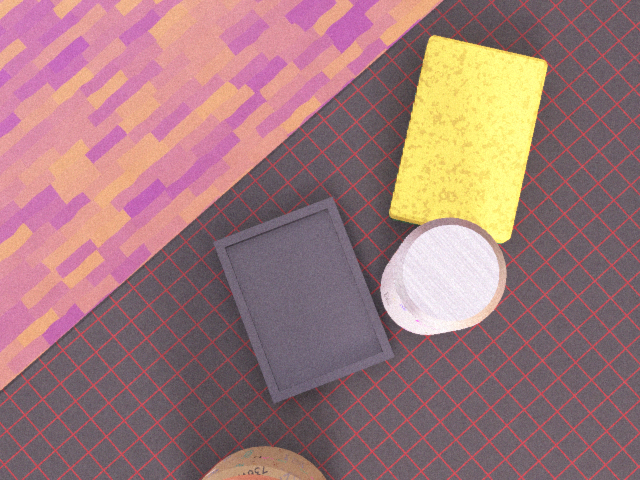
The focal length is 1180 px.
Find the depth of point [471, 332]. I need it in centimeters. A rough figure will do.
68 centimeters.

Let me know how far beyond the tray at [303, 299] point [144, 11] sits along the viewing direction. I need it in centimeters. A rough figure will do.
86 centimeters.

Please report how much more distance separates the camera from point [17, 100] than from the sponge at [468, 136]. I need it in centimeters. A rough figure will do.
86 centimeters.

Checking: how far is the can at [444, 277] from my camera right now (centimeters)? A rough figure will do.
55 centimeters.

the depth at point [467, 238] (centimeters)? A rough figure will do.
55 centimeters.

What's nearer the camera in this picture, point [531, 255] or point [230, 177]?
Point [531, 255].

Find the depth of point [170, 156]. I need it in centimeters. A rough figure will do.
152 centimeters.

